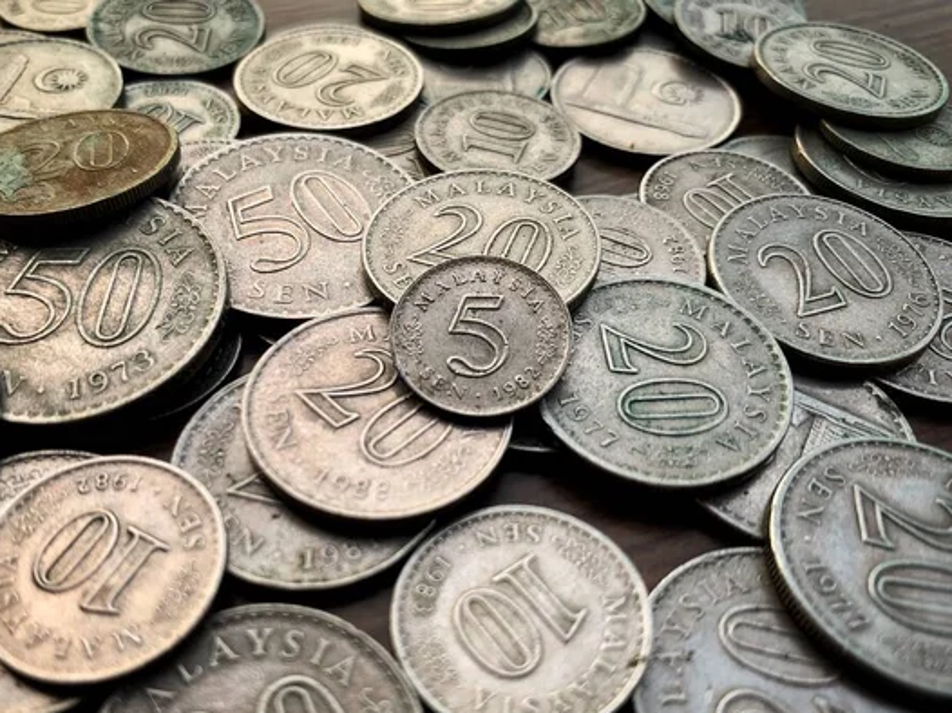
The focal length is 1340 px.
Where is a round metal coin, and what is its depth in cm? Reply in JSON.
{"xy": [670, 386], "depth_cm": 11.9}
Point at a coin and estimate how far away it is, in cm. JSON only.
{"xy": [87, 312], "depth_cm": 12.2}
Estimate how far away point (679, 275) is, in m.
0.13
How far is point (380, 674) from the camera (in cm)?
10.4
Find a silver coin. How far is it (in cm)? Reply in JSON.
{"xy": [522, 625], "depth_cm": 10.7}
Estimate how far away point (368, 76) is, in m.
0.15
